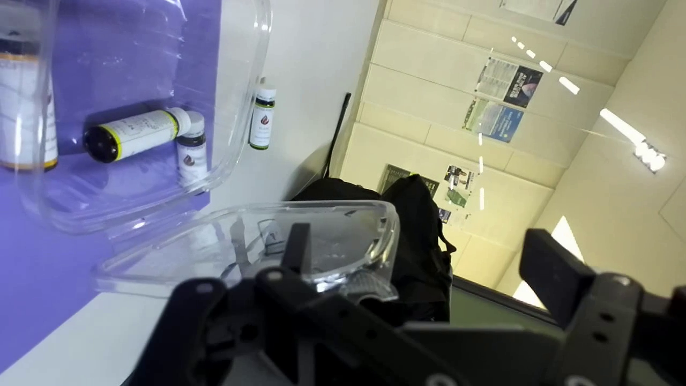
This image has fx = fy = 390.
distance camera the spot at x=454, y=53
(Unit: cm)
roughly 436.9 centimeters
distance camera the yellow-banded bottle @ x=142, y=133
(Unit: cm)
roughly 26.4 centimeters
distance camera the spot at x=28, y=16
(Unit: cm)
roughly 18.2 centimeters
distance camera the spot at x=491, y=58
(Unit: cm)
roughly 429.8 centimeters
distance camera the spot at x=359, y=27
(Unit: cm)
roughly 82.2 centimeters
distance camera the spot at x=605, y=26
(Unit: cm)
roughly 400.1 centimeters
